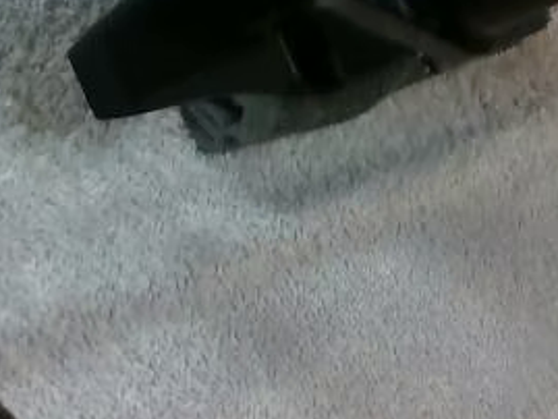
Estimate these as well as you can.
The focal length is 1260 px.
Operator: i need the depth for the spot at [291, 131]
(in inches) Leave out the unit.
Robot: 14.7
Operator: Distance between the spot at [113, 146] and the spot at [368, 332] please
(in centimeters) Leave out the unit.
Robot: 9.8
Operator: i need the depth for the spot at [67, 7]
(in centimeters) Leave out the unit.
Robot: 36.6
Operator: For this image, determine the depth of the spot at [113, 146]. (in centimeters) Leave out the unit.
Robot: 36.3
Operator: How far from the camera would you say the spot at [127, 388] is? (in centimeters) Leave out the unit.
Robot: 34.8
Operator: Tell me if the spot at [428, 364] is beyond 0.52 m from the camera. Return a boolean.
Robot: false
